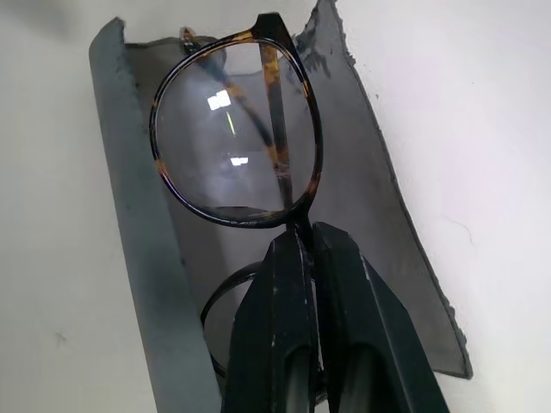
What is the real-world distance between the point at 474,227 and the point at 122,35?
19.7 centimetres

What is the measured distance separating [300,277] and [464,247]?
0.489 ft

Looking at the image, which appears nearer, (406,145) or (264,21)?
(264,21)

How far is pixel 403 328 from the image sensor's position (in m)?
0.063

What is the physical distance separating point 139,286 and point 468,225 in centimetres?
17.4

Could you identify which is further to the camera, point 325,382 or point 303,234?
point 303,234

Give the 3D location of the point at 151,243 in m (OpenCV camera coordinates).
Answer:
(-0.035, 0.011, 0.099)

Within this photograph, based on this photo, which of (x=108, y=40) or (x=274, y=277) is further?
(x=108, y=40)

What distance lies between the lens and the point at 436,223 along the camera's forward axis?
0.594 ft

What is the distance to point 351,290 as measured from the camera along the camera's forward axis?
67mm

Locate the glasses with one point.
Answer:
(233,137)

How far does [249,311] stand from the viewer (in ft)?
0.216

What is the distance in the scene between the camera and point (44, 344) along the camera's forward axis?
4.53 inches

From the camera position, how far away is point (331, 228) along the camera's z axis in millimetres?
87

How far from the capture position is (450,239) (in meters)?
0.181

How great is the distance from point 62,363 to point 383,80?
0.207 m

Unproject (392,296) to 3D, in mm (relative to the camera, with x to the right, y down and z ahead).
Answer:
(24, 18, 69)

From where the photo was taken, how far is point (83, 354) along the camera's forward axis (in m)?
0.117
